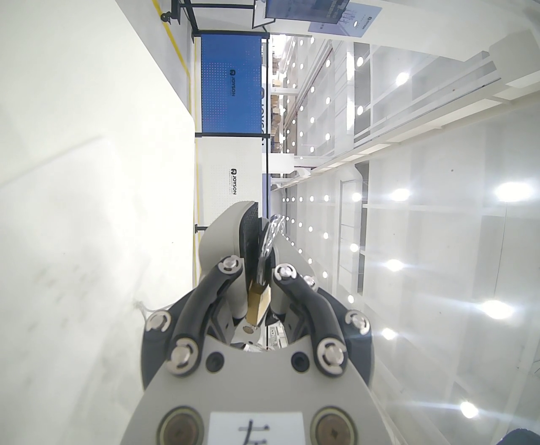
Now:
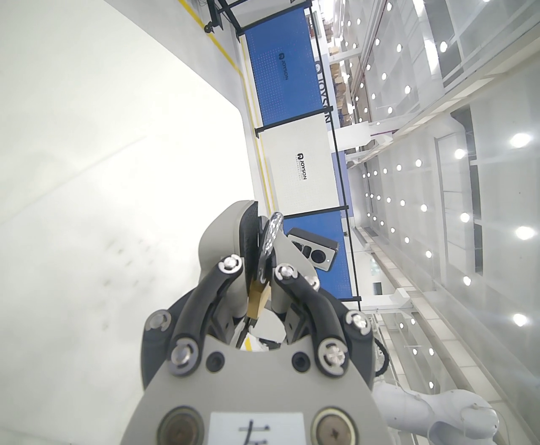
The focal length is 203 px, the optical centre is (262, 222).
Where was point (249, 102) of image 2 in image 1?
[191, 104]
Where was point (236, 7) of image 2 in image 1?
[198, 9]
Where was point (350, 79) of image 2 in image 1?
[285, 113]
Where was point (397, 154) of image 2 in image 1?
[311, 187]
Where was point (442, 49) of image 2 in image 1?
[358, 112]
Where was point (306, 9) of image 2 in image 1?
[263, 39]
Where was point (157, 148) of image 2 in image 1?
[113, 151]
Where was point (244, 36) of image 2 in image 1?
[199, 38]
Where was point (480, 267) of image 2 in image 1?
[361, 289]
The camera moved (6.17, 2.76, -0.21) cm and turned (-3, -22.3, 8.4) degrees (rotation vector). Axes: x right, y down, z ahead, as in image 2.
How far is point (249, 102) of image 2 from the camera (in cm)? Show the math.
Match in image 1: (191, 104)
Lens distortion: small
With the camera's turn undone = (191, 104) rotated by (3, 22.3, -8.4) degrees = (255, 104)
Disparity in x = 255 − 249 = 6 px, too small to triangulate
Estimated depth ≈ 277.9 cm
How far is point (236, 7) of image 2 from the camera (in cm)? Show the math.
Match in image 1: (198, 9)
Lens distortion: too large to triangulate
Estimated depth ≈ 221.5 cm
